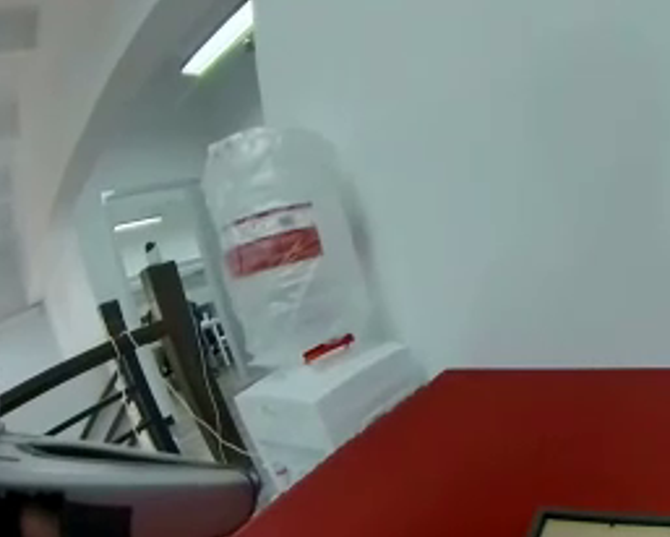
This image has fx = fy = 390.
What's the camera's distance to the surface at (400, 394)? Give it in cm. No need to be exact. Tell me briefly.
From where the picture was taken, the surface at (400, 394) is about 83 centimetres away.
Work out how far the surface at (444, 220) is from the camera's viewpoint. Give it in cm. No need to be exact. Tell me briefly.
The range from the camera to the surface at (444, 220) is 81 centimetres.
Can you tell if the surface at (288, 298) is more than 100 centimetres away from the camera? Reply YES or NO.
NO
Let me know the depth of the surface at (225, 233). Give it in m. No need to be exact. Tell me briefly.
The depth of the surface at (225, 233) is 0.82 metres.
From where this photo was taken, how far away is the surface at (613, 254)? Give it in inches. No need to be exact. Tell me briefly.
The camera is separated from the surface at (613, 254) by 22 inches.
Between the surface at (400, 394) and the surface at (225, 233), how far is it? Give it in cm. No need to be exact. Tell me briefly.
The surface at (400, 394) lies at a distance from the surface at (225, 233) of about 47 centimetres.
